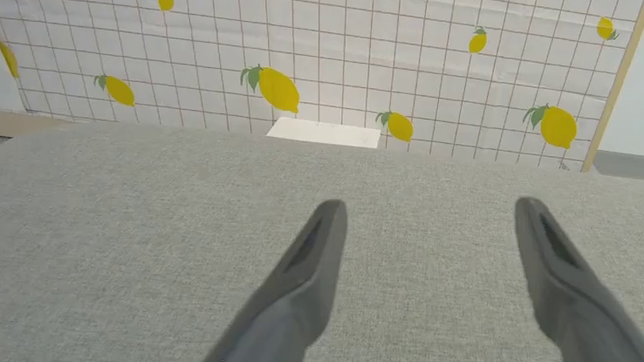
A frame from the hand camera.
* **the lemon-patterned wall at column 337, row 14 distance from viewpoint:** 32 inches
* **pixel column 485, row 254 camera range:** 10 inches
* **pixel column 30, row 119 z distance from camera:** 43 inches
* **pixel column 11, row 37 z-depth:** 39 inches
* **pixel column 457, row 345 to pixel column 87, row 137 straight line:** 15 inches
